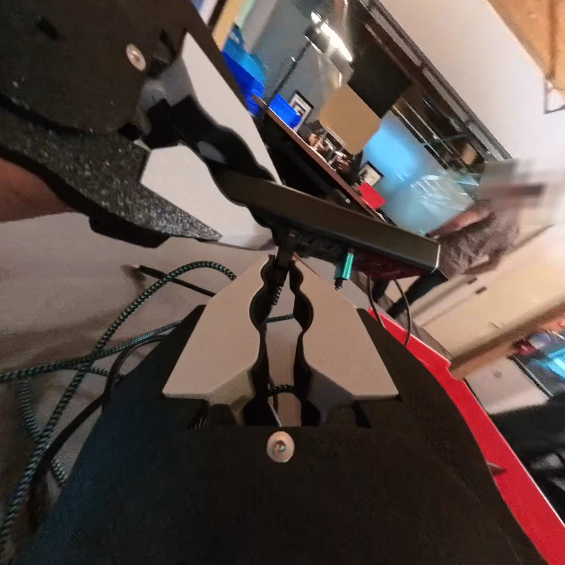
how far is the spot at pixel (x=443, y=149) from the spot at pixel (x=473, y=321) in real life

It comes to 2.92 m.

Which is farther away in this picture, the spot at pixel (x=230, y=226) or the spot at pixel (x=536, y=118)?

My answer is the spot at pixel (x=536, y=118).

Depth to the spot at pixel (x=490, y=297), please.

The spot at pixel (x=490, y=297) sits about 3.93 m away.

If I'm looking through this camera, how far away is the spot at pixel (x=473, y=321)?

Approximately 4.19 m.

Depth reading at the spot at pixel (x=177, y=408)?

Depth: 0.06 m.

